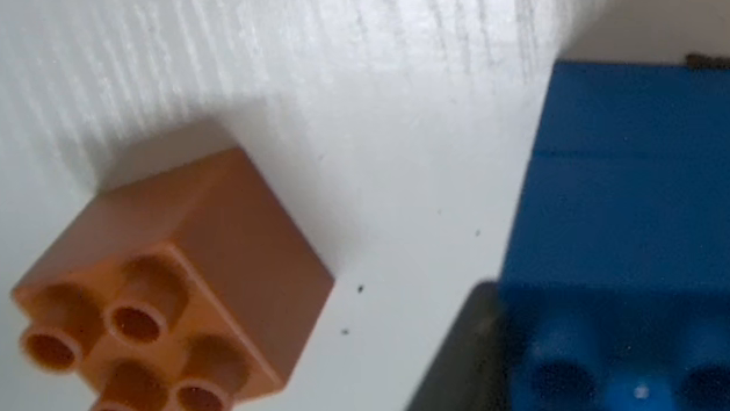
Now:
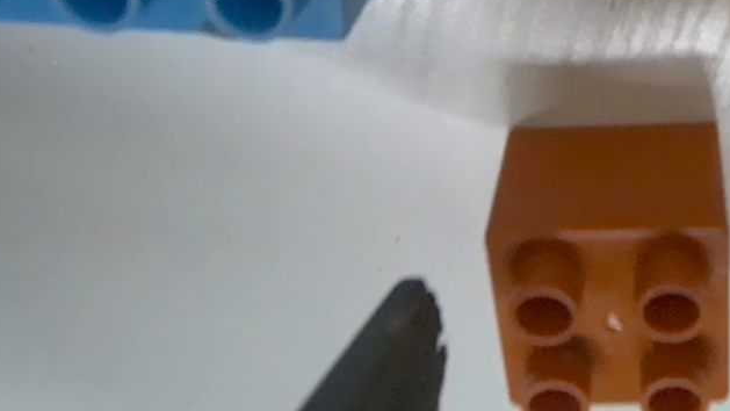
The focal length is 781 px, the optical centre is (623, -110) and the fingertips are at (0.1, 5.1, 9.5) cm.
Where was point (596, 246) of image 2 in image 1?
[96, 281]
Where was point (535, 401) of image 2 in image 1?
out of view
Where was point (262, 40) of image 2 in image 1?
out of view
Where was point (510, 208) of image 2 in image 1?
[44, 264]
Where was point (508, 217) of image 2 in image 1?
[38, 273]
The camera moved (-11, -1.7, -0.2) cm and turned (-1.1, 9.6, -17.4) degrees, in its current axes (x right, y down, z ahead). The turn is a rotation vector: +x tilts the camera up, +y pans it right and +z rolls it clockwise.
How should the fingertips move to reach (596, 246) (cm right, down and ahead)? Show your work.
In image 1: (96, 281)
Lens distortion: small
With the camera's turn undone = (96, 281) rotated by (1.1, -9.6, 17.4) degrees = (-226, 100)
Parallax in x = -226 - 596 = -822 px
Pixels from centre = -226 - 623 = -849 px
Depth = (focal length · move right - pixels from centre · move ahead) / parallax = (781 · (-11) - (-849) · (-0.2)) / (-822) = (-8591 - 169.8) / (-822) = -8760.8 / (-822) = 10.7 cm
Right of the camera ≈ -0.4 cm
Down from the camera ≈ 4.5 cm
From the fingertips = (right, down, depth) - fingertips = (-0.4, 4.5, 10.7) - (0.1, 5.1, 9.5) = (-0.5, -0.6, 1.2) cm
If I closed now, would that point be between the fingertips? maybe
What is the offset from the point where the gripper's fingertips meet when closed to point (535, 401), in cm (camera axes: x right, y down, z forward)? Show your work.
In image 1: out of view, so can't triangulate
Estimated depth ≈ 11.0 cm
Right of the camera ≈ -1.2 cm
Down from the camera ≈ 6.7 cm
From the fingertips = (right, down, depth) - fingertips = (-1.2, 6.7, 11.0) - (0.1, 5.1, 9.5) = (-1.3, 1.6, 1.5) cm
If I closed now, would that point be between the fingertips? no
